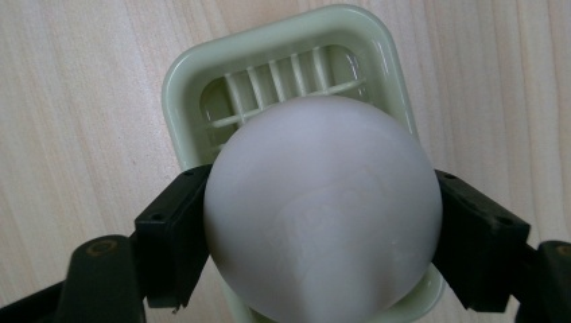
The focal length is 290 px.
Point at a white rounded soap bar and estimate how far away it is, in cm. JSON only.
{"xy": [323, 205], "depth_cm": 6.4}
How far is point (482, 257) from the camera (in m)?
0.06
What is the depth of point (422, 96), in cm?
13.6
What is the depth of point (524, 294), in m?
0.06
